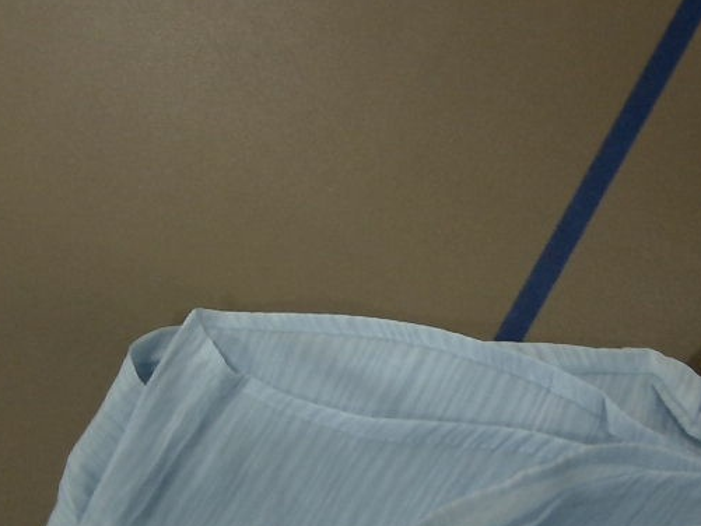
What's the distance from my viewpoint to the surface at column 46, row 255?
10.5 inches
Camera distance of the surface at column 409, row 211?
10.1 inches
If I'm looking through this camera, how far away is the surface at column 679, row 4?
10.0 inches
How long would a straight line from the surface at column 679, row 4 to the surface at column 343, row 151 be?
5.5 inches
